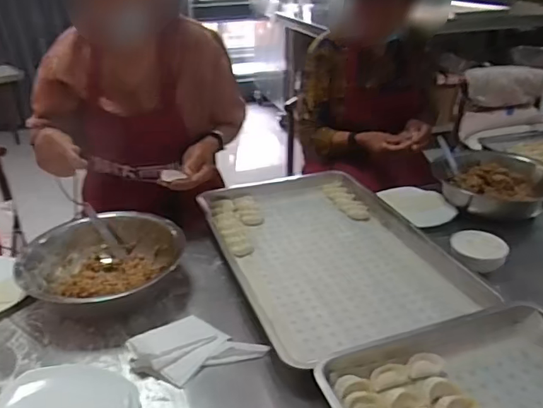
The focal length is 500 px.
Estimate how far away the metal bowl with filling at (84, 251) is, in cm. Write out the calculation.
Edges: (13, 264), (181, 258)
Real span ~ 30.2 cm
Span in pixels = sqrt((181 - 13)**2 + (264 - 258)**2) = 168 px
Distance = focal length * real span / span in pixels = 500 * 30.2 / 168 = 89.9 cm
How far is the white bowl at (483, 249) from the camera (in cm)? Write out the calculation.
Edges: (450, 250), (509, 250)
Real span ~ 10.9 cm
Span in pixels = 509 - 450 = 59 px
Distance = focal length * real span / span in pixels = 500 * 10.9 / 59 = 92.4 cm
